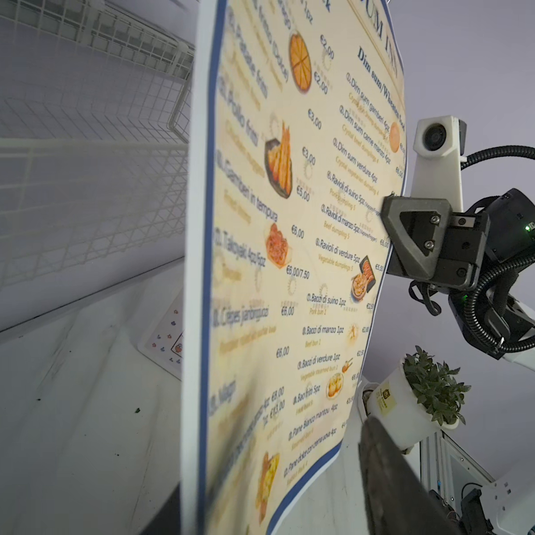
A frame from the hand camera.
The horizontal and vertical correction to target the curled menu is 0.3 cm to the left and 7.0 cm up.
The distance between the camera and the curled menu comes out to 12.3 cm.
